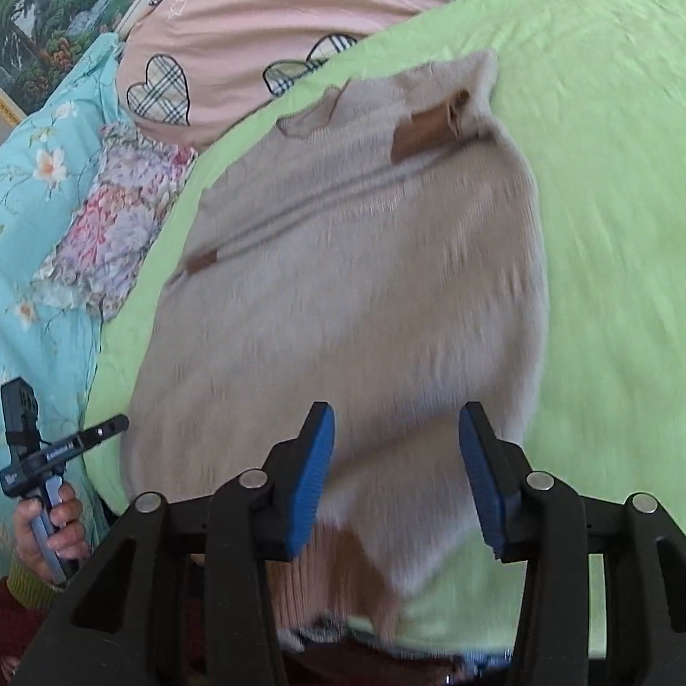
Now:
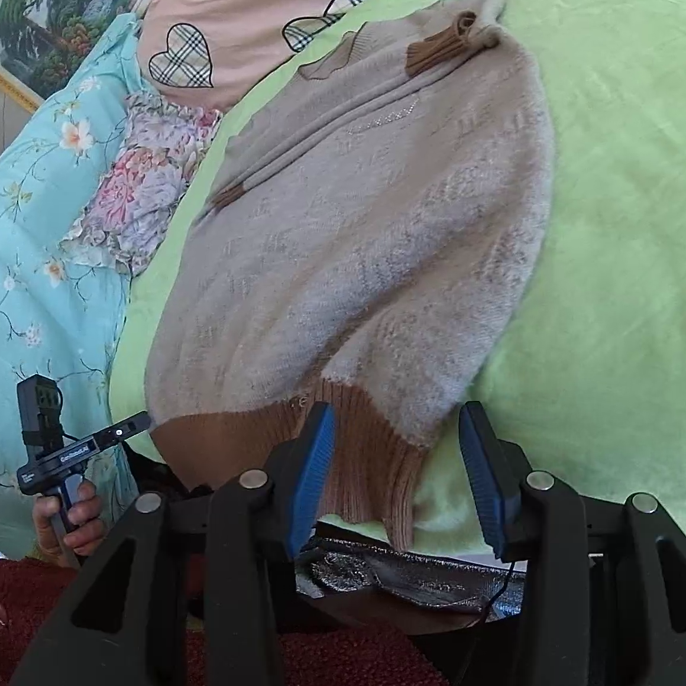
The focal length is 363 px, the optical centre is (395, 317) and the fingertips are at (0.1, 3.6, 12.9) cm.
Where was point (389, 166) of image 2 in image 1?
[372, 278]
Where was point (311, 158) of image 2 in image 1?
[289, 243]
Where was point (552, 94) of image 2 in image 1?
[549, 232]
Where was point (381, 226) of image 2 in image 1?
[366, 366]
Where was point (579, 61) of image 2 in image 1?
[581, 188]
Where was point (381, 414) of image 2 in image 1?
[374, 556]
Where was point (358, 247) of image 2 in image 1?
[343, 383]
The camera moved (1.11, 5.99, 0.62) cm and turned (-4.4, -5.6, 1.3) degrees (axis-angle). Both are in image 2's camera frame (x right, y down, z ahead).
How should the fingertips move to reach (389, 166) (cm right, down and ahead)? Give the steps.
Same point in image 1: (372, 278)
Lens distortion: too large to triangulate
Depth ≈ 24.0 cm
Right of the camera ≈ -0.4 cm
Down from the camera ≈ -10.6 cm
Offset = (right, down, depth) − fingertips = (-0.4, -10.6, 24.0) − (0.1, 3.6, 12.9) = (-0.5, -14.2, 11.1) cm
Between the fingers? no
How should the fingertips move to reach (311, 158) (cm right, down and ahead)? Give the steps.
Same point in image 1: (289, 243)
Lens distortion: too large to triangulate
Depth ≈ 30.4 cm
Right of the camera ≈ -7.7 cm
Down from the camera ≈ -14.6 cm
Offset = (right, down, depth) − fingertips = (-7.7, -14.6, 30.4) − (0.1, 3.6, 12.9) = (-7.8, -18.2, 17.5) cm
Between the fingers? no
